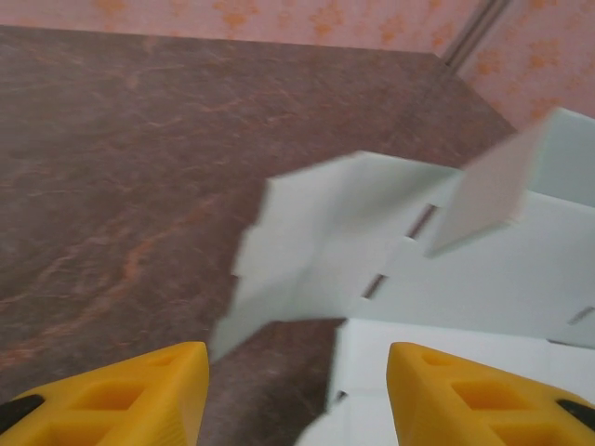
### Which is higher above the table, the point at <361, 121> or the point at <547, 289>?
point at <547, 289>

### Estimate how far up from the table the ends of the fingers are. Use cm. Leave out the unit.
13.9

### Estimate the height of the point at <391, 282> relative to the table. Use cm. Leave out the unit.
8.7

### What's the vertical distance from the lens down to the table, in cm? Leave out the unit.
22.7

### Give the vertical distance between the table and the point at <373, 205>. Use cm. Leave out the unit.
13.8

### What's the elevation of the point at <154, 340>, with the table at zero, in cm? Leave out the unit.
0.0

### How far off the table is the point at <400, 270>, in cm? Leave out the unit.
9.8

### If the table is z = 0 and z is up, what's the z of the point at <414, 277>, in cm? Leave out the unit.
9.3

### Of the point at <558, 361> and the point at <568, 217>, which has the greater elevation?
point at <568, 217>

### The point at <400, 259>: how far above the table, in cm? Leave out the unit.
10.8

